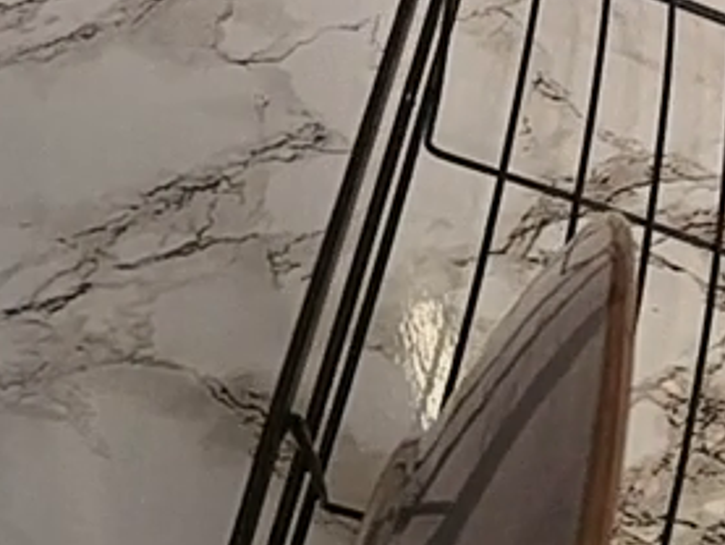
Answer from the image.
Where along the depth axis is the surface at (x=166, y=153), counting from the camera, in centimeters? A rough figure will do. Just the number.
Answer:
30
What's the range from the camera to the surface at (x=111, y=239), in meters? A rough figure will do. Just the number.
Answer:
0.29
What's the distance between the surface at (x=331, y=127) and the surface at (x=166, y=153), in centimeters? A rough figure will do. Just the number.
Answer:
6
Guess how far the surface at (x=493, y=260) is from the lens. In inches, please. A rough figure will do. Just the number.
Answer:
12
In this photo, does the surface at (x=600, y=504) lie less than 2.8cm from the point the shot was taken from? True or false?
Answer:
false
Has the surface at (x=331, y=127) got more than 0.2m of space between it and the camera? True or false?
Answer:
true
